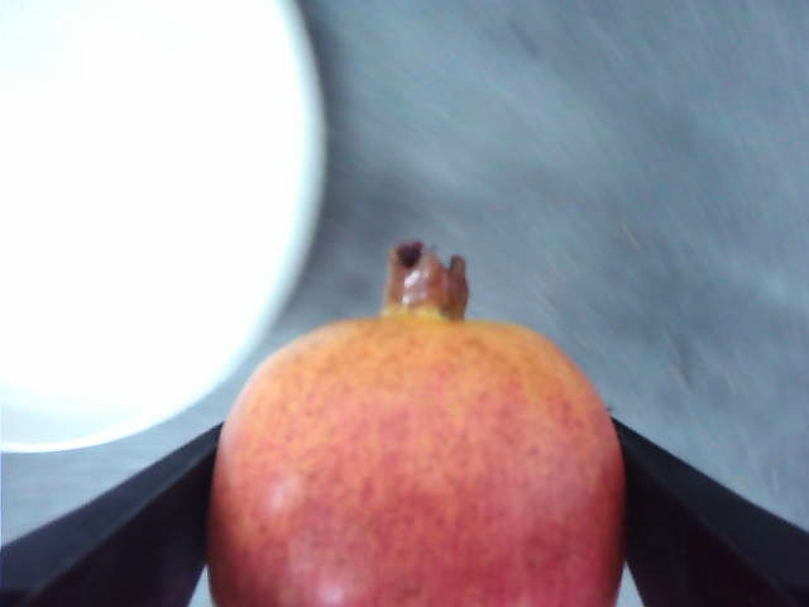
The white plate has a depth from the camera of 7.6 inches.
